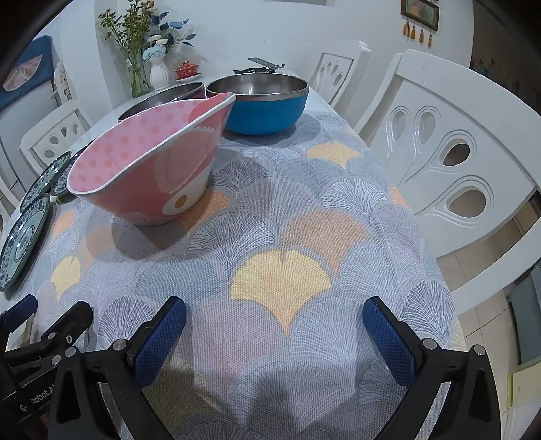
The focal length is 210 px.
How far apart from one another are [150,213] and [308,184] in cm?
12.0

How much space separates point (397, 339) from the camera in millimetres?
66

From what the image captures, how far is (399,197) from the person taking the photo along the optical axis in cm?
15.2

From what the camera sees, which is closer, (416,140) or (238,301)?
(238,301)

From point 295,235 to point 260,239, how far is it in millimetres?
22

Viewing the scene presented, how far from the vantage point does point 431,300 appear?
99 millimetres

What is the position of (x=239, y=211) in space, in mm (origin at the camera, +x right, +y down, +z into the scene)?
(-23, -20, 147)

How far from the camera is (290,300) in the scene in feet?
0.352

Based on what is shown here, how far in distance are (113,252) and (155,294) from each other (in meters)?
0.060

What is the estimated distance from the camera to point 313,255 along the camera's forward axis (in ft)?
0.404

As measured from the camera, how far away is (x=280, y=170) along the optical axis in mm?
174

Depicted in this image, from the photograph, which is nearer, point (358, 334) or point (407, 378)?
point (407, 378)

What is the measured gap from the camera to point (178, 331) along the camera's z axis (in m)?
0.091

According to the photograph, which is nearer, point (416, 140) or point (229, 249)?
point (229, 249)

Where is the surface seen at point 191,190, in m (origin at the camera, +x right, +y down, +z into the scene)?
(-0.053, -0.032, 0.128)

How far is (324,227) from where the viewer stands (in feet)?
0.444

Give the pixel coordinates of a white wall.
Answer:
(270, 26)

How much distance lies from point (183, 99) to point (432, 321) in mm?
284
